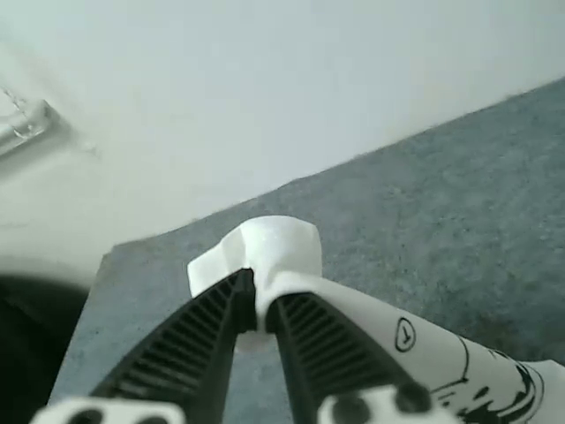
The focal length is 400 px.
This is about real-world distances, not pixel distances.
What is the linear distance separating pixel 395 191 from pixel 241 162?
23.1 cm

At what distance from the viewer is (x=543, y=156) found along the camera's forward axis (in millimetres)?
453

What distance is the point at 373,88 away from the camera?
53.5cm

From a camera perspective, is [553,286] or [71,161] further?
[71,161]

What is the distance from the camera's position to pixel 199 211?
2.184 ft

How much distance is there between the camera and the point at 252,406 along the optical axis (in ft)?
1.320

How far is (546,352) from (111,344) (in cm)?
51.2

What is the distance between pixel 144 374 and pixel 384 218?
44.0cm

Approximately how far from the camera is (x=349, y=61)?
20.09 inches

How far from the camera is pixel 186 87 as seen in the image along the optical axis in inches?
20.71

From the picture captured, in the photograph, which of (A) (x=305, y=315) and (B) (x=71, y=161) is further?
(B) (x=71, y=161)

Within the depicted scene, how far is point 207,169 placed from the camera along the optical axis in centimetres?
61.2

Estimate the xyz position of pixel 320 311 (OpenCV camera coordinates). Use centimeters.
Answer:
(1.1, 2.7, 10.9)

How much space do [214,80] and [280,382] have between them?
37.4 centimetres

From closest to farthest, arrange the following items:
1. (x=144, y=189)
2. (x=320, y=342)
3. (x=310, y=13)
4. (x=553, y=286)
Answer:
(x=320, y=342) → (x=553, y=286) → (x=310, y=13) → (x=144, y=189)

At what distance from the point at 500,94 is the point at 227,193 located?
41.6cm

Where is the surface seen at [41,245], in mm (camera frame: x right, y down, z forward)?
(-424, 56, 706)

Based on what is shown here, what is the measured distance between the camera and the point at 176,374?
0.087m

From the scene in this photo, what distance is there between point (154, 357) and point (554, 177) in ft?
1.554

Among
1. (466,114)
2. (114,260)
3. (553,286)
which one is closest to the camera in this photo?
(553,286)

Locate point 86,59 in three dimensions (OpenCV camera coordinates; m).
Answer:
(-0.244, -0.192, 0.499)

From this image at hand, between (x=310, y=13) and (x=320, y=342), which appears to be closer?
(x=320, y=342)

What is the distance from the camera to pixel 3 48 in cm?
48.5
